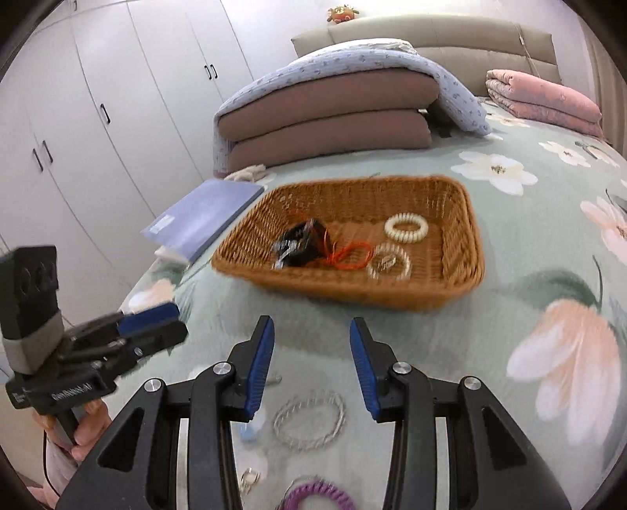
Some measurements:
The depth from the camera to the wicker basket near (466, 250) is 7 inches.
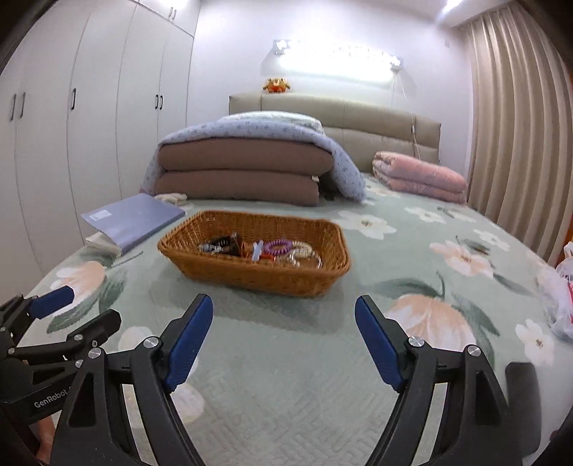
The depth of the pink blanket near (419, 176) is 43 inches.
